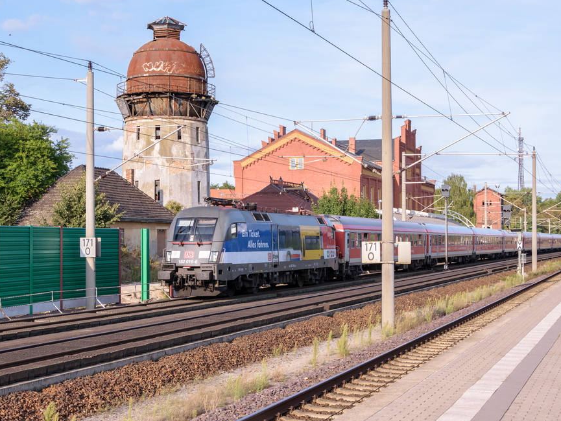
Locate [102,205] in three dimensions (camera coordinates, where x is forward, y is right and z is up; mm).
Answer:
(31340, -8397, 244)

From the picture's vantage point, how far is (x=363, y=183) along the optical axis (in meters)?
70.0

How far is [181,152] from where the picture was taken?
4926cm

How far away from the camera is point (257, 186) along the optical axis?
233 feet

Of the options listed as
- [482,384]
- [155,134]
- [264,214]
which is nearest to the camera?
[482,384]

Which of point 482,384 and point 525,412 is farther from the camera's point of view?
point 482,384

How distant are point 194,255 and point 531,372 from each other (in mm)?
14711

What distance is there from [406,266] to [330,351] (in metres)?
31.5

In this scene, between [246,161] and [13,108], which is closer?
[13,108]

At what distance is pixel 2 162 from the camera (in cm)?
4103

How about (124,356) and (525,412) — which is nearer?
(525,412)

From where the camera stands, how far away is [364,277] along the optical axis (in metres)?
37.9

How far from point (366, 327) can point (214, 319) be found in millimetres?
4105

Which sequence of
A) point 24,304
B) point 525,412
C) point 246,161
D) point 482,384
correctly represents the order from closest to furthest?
point 525,412
point 482,384
point 24,304
point 246,161

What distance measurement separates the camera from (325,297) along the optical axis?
24.9m

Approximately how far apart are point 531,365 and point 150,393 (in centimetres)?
631

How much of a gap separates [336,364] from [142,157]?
131 ft

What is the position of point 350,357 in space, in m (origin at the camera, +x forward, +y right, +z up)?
(12.26, 1.30, -2.73)

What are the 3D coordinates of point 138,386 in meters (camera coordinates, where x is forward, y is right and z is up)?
(10.32, -2.21, -2.74)

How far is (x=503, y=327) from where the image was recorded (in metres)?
16.3

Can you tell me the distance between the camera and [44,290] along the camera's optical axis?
21580 mm

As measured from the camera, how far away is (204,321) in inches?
694

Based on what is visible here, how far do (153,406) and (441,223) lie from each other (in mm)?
57671
